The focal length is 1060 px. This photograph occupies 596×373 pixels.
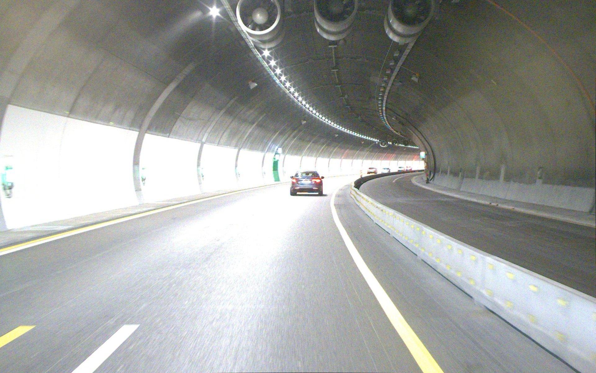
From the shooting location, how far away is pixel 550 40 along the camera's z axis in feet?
113

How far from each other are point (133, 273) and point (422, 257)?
5.39m

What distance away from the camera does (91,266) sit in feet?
53.1

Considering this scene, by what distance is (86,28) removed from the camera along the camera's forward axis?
26.8m

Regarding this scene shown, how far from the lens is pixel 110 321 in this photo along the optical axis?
1061 cm

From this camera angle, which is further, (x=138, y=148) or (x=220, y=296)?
(x=138, y=148)

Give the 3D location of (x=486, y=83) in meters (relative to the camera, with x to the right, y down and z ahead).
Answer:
(8.96, -4.65, 49.99)

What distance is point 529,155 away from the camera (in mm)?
49190

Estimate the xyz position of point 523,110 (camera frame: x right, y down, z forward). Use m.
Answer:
(10.12, -3.20, 47.27)

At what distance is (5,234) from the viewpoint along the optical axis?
75.6 feet

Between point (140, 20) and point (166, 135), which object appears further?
point (166, 135)

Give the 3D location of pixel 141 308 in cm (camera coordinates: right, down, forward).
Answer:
(-168, 136, 1157)

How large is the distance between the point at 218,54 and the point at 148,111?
4.97m

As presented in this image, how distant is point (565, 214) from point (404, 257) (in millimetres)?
17183

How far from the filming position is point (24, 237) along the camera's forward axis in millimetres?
21745

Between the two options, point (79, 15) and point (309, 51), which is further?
point (309, 51)

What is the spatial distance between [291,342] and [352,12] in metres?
28.0

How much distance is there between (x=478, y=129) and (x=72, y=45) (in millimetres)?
41322

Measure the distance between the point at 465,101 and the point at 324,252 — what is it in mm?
44297

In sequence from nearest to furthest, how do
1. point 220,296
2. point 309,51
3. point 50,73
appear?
point 220,296
point 50,73
point 309,51

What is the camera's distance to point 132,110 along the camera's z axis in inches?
1542

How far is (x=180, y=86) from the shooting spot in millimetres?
44781

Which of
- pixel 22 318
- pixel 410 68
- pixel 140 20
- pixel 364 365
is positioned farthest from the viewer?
pixel 410 68
